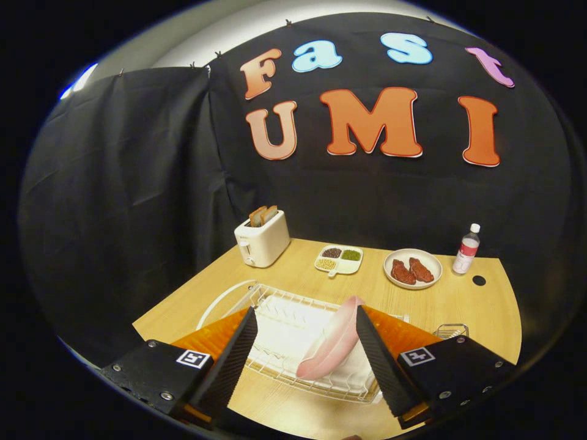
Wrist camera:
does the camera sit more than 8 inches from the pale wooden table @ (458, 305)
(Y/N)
Y

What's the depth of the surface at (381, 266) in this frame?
24.2 inches

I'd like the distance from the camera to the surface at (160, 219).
34.6 inches

